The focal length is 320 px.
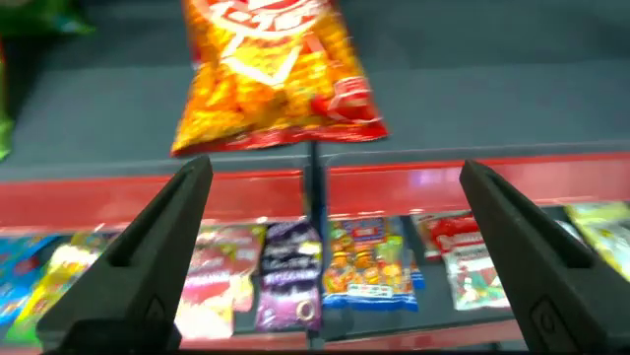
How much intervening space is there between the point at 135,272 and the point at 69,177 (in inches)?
8.05

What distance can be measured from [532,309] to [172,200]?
10.2cm

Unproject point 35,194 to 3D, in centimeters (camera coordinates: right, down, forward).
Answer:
(-19.1, 0.8, 22.3)

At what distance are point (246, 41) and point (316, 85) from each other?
1.90 inches

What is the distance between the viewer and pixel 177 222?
0.092 meters

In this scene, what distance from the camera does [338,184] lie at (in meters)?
0.223

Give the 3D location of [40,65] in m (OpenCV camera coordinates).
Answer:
(-0.261, -0.112, 0.310)

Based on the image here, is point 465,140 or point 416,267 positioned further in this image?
point 416,267

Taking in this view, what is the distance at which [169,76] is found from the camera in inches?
11.73

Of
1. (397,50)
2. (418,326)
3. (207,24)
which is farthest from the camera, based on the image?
(418,326)

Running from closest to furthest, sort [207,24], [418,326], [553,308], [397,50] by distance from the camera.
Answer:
[553,308]
[207,24]
[397,50]
[418,326]

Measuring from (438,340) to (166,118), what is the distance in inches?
20.64

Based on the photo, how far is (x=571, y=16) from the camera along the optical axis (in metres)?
0.377

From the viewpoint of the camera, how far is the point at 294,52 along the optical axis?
196 mm

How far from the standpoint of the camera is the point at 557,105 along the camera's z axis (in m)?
0.267

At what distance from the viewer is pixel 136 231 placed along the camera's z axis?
0.085 metres

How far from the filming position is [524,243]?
0.085 m

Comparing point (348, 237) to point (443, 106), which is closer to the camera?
point (443, 106)

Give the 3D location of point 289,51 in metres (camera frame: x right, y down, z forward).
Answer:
(-0.015, -0.079, 0.196)

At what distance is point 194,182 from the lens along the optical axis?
0.349 feet

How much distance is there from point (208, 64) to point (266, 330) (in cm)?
44.2

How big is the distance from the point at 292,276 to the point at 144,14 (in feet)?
1.396

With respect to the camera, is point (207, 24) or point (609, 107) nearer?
point (207, 24)
